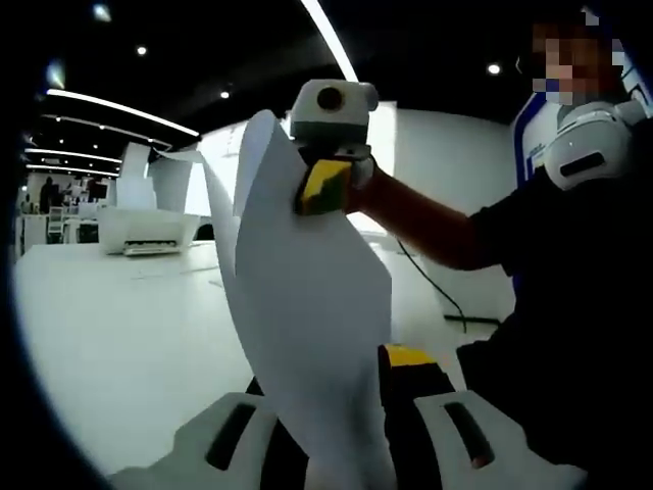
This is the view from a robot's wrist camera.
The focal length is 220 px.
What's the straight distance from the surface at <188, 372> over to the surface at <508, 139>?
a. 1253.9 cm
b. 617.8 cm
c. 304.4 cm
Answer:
c
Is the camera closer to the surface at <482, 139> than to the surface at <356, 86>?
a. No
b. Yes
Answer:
a
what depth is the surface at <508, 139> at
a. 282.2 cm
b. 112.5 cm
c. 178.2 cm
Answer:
c
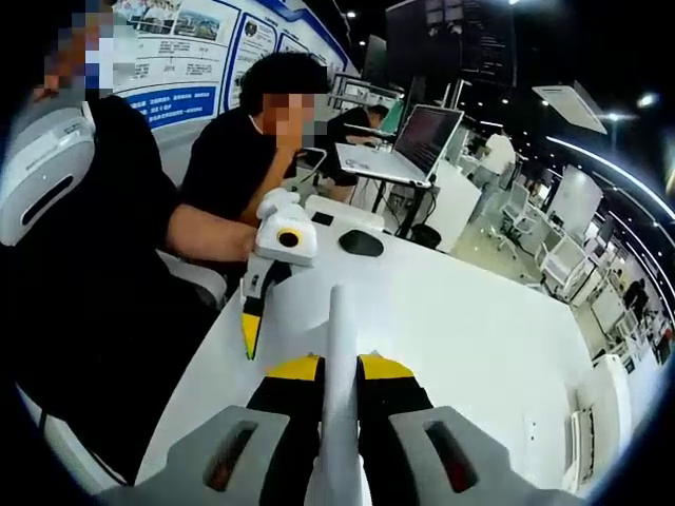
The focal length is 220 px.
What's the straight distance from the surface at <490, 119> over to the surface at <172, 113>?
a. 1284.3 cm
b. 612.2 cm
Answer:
b
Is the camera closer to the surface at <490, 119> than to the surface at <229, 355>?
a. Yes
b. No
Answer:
b
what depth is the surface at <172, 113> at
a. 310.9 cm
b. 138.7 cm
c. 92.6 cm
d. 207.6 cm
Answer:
c
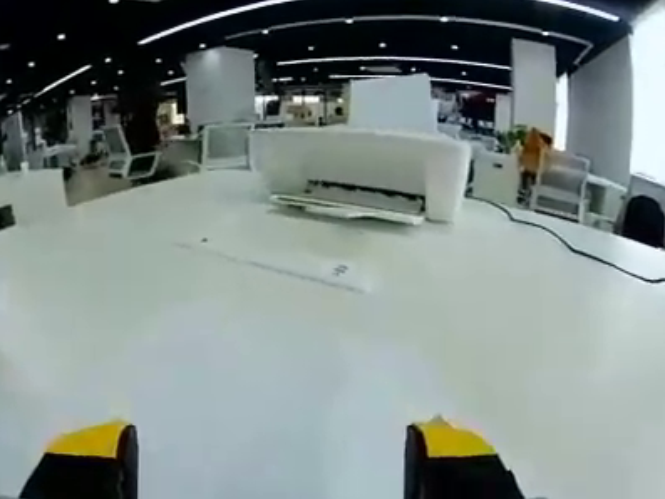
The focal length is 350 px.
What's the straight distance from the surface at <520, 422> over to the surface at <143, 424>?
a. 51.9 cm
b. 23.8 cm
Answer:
b
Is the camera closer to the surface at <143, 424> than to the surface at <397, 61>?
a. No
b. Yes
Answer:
b
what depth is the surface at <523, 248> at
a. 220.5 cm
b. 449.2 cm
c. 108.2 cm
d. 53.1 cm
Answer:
d
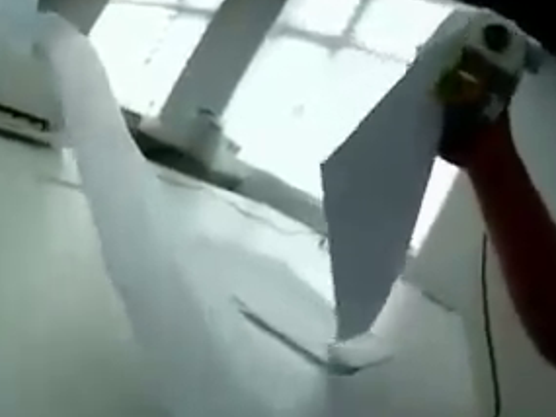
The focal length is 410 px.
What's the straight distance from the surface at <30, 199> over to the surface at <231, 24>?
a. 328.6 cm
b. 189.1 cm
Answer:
a
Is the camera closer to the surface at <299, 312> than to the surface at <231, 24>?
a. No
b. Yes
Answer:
b
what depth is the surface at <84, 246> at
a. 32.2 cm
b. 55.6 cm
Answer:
a
